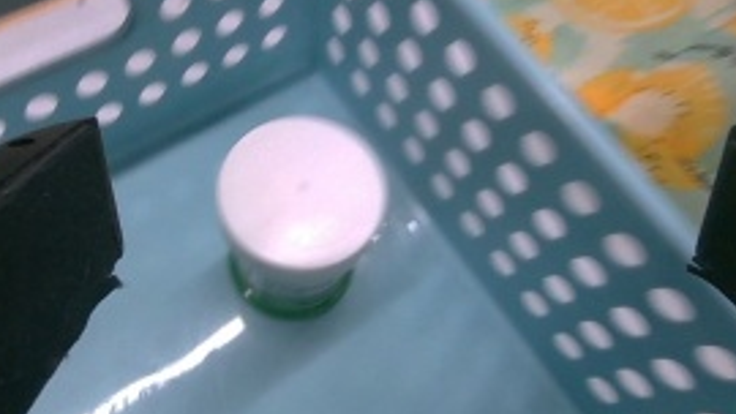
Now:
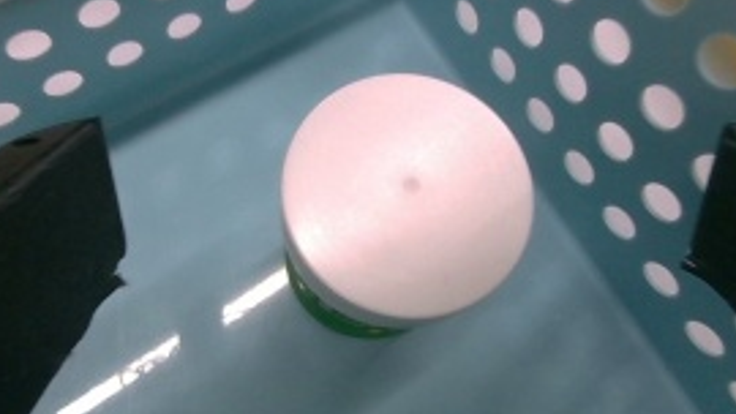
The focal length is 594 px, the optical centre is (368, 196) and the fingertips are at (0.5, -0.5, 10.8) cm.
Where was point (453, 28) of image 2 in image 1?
[352, 91]
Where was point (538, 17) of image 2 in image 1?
[401, 81]
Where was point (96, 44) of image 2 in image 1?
[91, 104]
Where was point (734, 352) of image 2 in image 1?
[550, 308]
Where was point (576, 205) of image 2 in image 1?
[445, 216]
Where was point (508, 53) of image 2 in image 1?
[388, 107]
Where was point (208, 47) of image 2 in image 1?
[172, 108]
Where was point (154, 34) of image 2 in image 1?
[131, 97]
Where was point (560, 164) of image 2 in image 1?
[431, 186]
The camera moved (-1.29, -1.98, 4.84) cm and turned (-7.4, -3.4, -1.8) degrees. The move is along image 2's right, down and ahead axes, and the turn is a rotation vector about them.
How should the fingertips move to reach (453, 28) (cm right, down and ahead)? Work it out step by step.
In image 1: (352, 91)
Lens distortion: small
With the camera's turn undone = (352, 91) rotated by (7.4, 3.4, 1.8) degrees = (392, 10)
Shift in x = 392 - 453 = -61 px
Pixels from centre = 392 - 368 = 24 px
Depth = (focal length * move right - pixels from centre * move ahead) / shift = (594 * (-1.29) - 24 * 4.84) / (-61) = (-766.26 - 116.16) / (-61) = -882.42 / (-61) = 14.5 cm
Right of the camera = (x - centre x) * depth / focal length = (453 - 368) * 14.5 / 594 = 2.1 cm
Down from the camera = (y - centre y) * depth / focal length = (28 - 196) * 14.5 / 594 = -4.1 cm
Offset = (right, down, depth) - fingertips = (2.1, -4.1, 14.5) - (0.5, -0.5, 10.8) = (1.6, -3.6, 3.7) cm
Between the fingers? no
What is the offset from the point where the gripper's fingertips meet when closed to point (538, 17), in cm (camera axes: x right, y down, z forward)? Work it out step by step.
In image 1: (401, 81)
Lens distortion: small
With the camera's turn undone = (401, 81) rotated by (7.4, 3.4, 1.8) degrees = (443, 0)
Shift in x = 443 - 538 = -95 px
Pixels from centre = 443 - 368 = 75 px
Depth = (focal length * move right - pixels from centre * move ahead) / shift = (594 * (-1.29) - 75 * 4.84) / (-95) = (-766.26 - 363) / (-95) = -1129.26 / (-95) = 11.9 cm
Right of the camera = (x - centre x) * depth / focal length = (538 - 368) * 11.9 / 594 = 3.4 cm
Down from the camera = (y - centre y) * depth / focal length = (17 - 196) * 11.9 / 594 = -3.6 cm
Offset = (right, down, depth) - fingertips = (3.4, -3.6, 11.9) - (0.5, -0.5, 10.8) = (2.9, -3.1, 1.1) cm
Between the fingers? no
